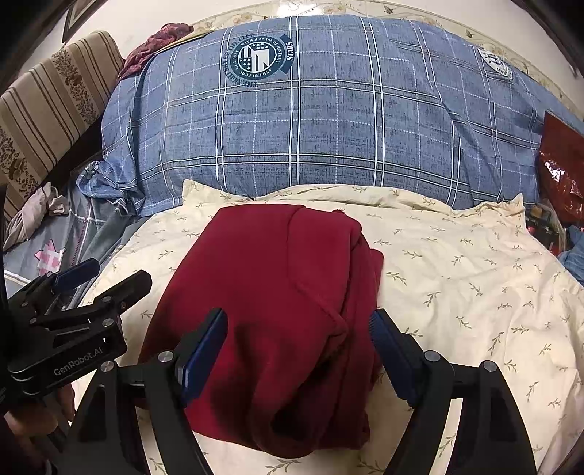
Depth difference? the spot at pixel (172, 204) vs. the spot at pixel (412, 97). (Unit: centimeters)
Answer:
about 15.9 cm
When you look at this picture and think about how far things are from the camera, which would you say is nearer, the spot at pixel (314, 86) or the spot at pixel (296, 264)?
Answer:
the spot at pixel (296, 264)
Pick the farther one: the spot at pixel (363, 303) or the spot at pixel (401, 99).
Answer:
the spot at pixel (401, 99)
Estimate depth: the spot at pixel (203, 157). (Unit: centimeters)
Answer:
about 40.4 cm
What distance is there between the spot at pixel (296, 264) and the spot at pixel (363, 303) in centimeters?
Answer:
about 5.9 cm
